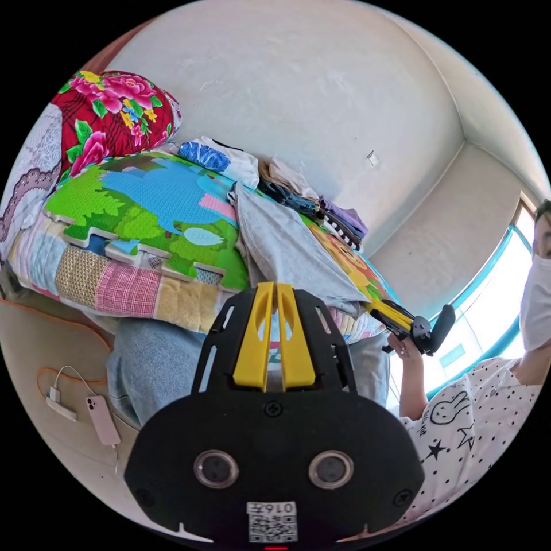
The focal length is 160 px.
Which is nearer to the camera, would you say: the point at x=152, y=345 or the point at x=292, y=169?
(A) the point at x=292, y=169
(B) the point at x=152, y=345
(B)
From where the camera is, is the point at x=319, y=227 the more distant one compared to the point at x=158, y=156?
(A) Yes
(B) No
(A)
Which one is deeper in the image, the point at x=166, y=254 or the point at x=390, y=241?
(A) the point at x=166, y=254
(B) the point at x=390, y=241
(B)
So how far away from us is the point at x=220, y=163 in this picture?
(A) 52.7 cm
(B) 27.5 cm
(A)
